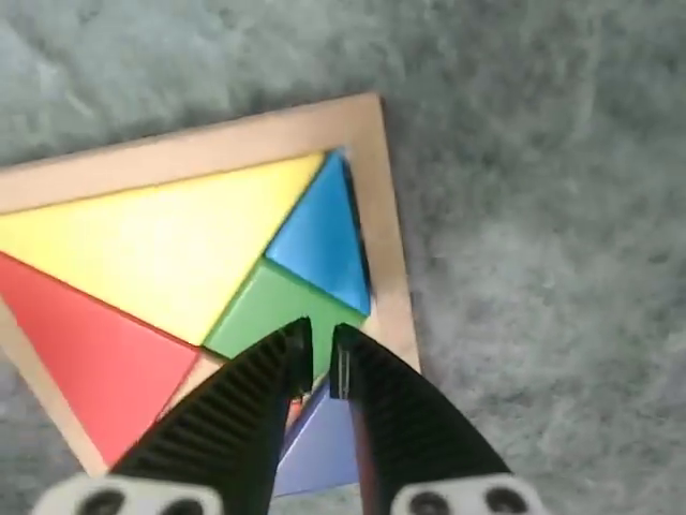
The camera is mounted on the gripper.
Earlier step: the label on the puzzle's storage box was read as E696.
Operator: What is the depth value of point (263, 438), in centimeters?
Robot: 8.9
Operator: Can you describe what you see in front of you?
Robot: A wooden frame holding brightly coloured flat puzzle pieces lies on a mottled grey surface. The pieces include yellow, red, blue, green and purplish-blue shapes. My dark ridged gripper fingers reach in from the bottom of the view, over part of the puzzle.
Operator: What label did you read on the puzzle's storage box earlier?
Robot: E696
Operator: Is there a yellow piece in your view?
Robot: Yes, there is a yellow piece.
